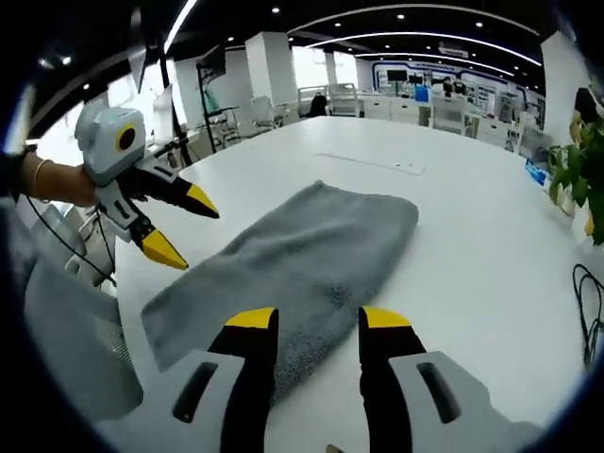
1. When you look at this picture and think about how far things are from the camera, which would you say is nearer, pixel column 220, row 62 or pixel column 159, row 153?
pixel column 159, row 153
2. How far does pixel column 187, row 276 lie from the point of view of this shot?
216 mm
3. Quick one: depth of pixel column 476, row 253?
196 mm
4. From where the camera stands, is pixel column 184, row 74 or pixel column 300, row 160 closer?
pixel column 300, row 160
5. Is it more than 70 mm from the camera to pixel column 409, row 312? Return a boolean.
true
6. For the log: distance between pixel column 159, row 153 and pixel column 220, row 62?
1362 mm
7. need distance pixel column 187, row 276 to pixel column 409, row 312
263 mm
